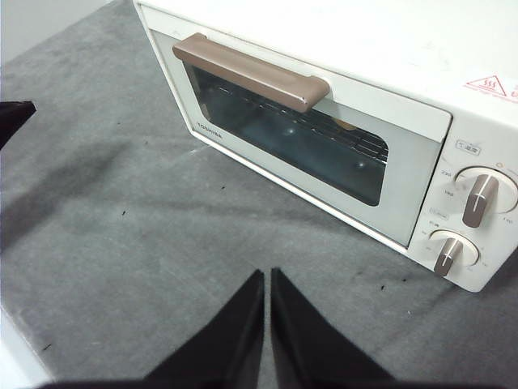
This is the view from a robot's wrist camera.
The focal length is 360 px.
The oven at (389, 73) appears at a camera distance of 22 cm.
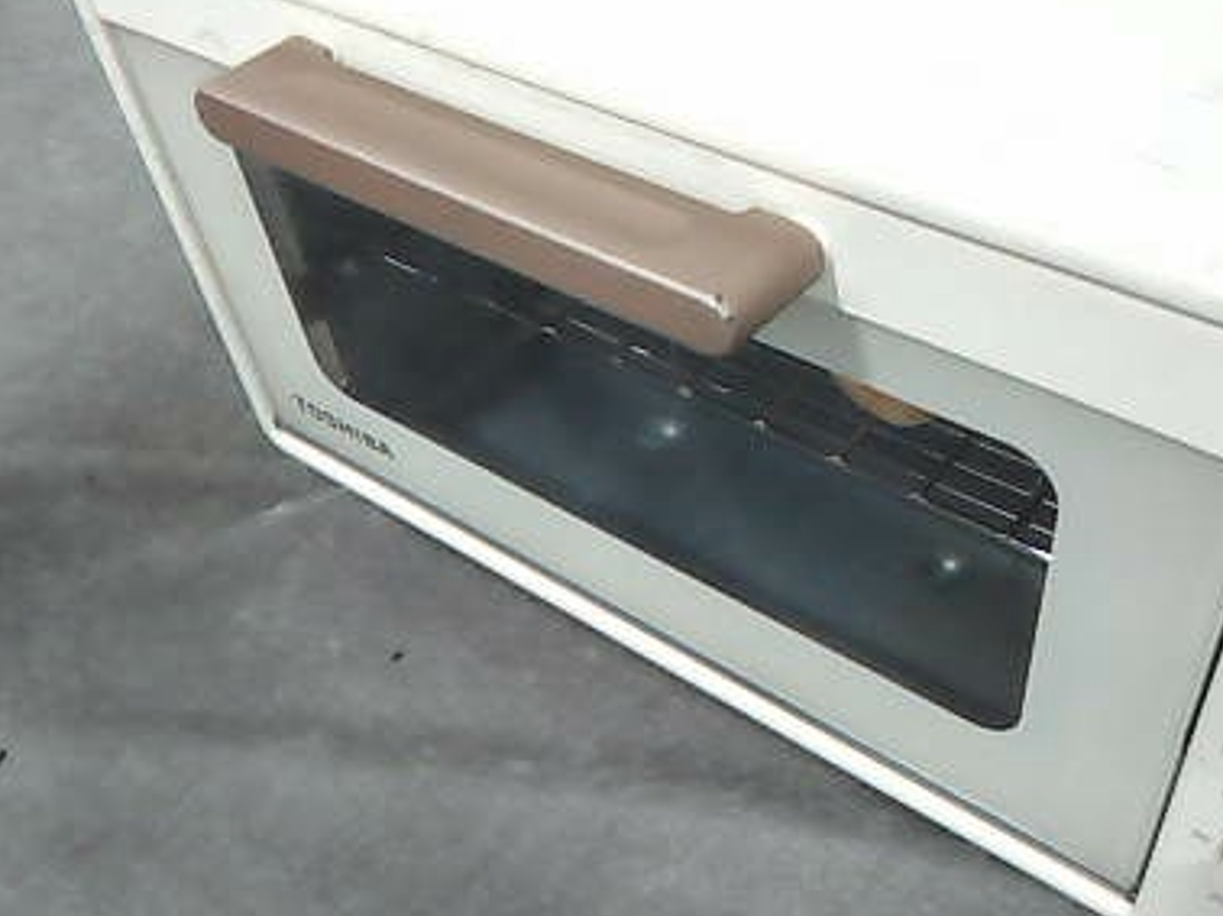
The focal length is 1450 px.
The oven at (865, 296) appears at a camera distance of 25 cm.
